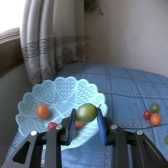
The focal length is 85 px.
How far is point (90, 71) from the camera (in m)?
0.41
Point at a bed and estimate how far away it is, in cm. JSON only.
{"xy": [128, 85], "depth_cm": 33.4}
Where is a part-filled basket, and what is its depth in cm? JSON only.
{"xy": [54, 93], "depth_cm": 25.8}
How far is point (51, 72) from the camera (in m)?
0.31
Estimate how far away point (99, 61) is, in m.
1.12
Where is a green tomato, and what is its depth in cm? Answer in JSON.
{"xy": [86, 113], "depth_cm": 10.7}
